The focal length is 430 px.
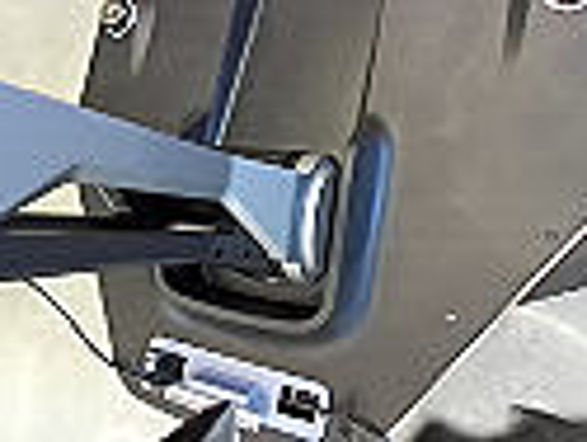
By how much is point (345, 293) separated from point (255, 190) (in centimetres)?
14.3

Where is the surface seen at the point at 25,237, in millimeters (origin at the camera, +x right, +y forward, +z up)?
(-118, 194, -7)

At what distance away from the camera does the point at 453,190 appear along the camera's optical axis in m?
0.382

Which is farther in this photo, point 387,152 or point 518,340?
point 518,340

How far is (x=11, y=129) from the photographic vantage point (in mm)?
170

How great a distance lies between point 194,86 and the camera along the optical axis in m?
0.533

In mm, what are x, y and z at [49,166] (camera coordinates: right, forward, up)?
(-103, 184, 23)

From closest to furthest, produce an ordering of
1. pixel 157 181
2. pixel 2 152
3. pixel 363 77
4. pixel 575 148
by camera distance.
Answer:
pixel 2 152 < pixel 157 181 < pixel 575 148 < pixel 363 77

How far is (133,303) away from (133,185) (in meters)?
0.335

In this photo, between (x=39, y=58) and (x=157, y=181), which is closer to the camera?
(x=157, y=181)

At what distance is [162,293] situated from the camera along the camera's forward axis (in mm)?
509

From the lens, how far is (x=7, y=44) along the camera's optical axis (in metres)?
1.114

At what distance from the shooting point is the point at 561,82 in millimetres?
365

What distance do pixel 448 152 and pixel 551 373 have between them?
42.5 centimetres

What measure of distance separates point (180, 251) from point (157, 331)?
251 millimetres

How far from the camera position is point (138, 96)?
1.863 ft

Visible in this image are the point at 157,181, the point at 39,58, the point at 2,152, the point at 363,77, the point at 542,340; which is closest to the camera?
the point at 2,152

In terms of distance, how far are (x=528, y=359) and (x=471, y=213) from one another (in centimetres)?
37.3

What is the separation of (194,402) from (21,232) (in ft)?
1.050

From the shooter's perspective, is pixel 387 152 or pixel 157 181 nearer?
pixel 157 181

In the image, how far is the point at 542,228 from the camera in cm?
35.1

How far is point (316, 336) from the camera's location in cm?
40.7

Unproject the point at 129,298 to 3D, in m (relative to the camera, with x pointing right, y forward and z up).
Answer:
(-0.200, 0.529, -0.095)
